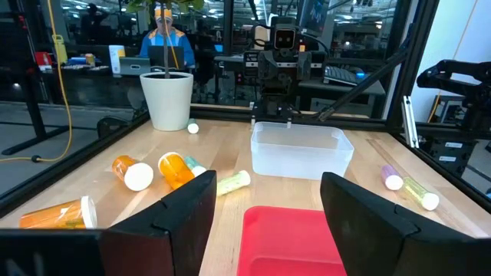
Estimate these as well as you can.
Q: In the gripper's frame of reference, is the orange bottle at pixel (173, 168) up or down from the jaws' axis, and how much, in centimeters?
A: 13.0 cm down
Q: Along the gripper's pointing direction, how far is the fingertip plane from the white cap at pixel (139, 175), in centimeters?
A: about 25.9 cm
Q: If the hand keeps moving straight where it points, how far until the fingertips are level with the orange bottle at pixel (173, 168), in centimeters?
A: about 27.9 cm
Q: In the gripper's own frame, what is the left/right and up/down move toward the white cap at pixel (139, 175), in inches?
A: 7.3 in left / 5.3 in down
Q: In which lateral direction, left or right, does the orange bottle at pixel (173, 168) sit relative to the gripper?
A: left
